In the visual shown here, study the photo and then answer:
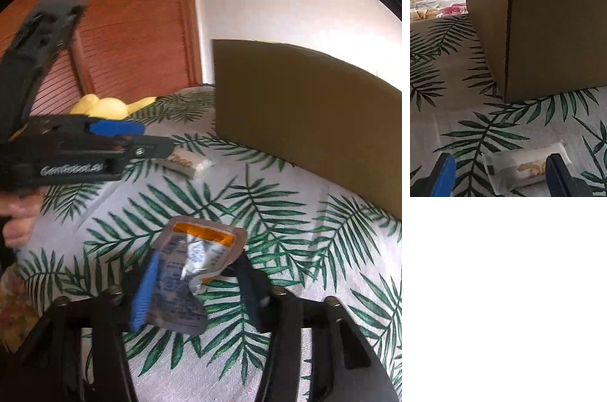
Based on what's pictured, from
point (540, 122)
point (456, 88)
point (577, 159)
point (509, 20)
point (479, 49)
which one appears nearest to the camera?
point (509, 20)

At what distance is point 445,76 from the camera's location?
8.95 inches

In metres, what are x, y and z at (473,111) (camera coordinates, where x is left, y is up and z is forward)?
(0.030, -0.012, 0.194)

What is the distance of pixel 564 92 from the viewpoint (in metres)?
0.217

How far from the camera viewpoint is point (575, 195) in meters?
0.082

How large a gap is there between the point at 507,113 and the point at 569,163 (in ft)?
0.224

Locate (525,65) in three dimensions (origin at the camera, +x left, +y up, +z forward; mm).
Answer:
(-14, 26, 176)

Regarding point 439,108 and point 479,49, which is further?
point 479,49

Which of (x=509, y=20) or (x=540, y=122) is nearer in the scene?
(x=509, y=20)

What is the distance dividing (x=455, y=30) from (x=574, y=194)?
278mm

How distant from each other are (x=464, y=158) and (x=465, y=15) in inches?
10.01

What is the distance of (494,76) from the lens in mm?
219

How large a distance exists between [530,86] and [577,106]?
5.1 centimetres

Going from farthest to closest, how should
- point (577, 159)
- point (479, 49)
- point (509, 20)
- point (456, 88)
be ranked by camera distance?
point (479, 49) → point (456, 88) → point (577, 159) → point (509, 20)

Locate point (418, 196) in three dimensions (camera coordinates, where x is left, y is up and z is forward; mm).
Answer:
(36, -40, 80)

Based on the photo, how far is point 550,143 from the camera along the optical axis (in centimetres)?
17.5

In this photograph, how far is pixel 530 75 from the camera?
0.185 metres

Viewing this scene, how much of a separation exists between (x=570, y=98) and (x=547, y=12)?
96 mm

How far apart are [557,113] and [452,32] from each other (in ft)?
0.624

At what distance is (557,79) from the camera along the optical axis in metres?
0.199

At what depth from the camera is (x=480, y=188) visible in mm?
145

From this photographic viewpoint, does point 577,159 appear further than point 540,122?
No

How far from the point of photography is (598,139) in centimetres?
18.0
